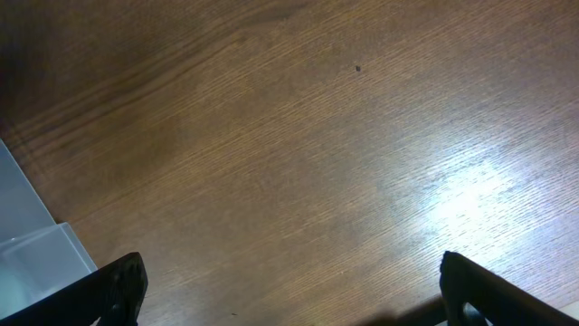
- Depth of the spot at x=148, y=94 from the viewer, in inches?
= 10.6
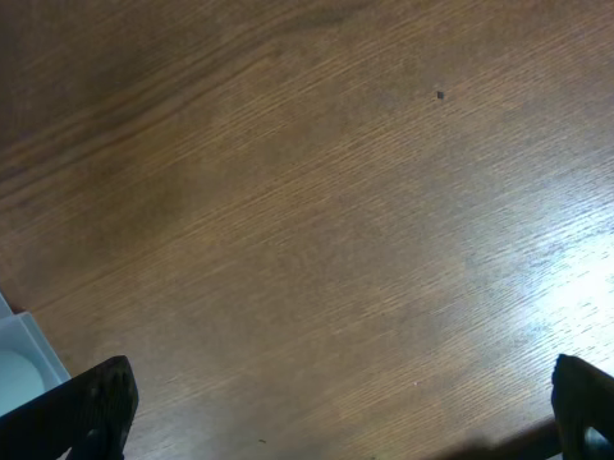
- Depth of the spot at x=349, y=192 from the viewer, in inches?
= 10.7
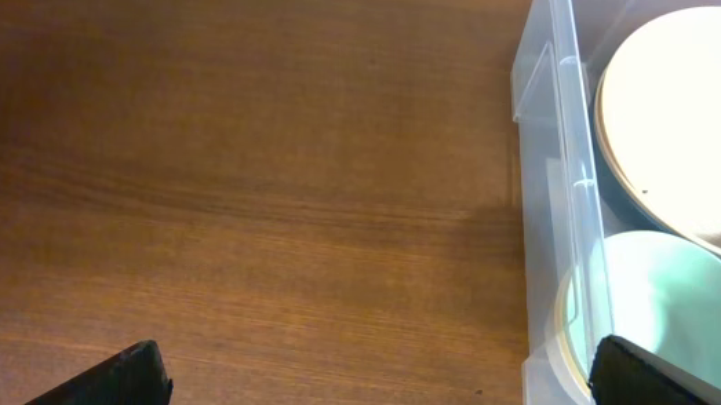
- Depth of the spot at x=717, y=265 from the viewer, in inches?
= 10.3
